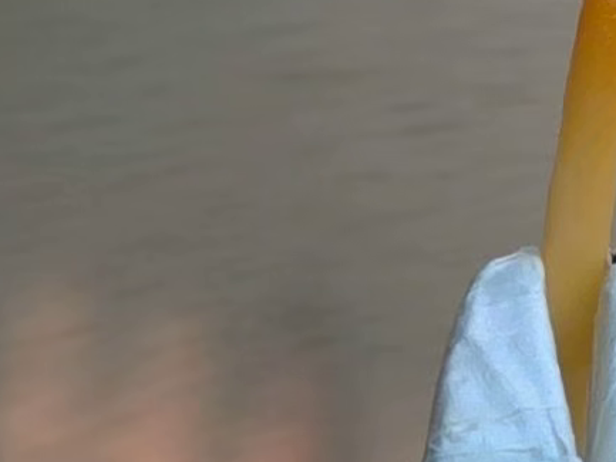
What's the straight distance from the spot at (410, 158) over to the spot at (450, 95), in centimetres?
roughly 1.3 centimetres
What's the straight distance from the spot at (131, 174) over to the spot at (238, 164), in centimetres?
roughly 2.1 centimetres
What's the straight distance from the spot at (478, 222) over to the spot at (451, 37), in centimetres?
roughly 3.2 centimetres
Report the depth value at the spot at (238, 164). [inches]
roughly 6.8 inches
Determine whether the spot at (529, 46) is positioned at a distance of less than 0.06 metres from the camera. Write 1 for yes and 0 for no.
0
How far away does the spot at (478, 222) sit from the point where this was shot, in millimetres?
roughly 163 millimetres
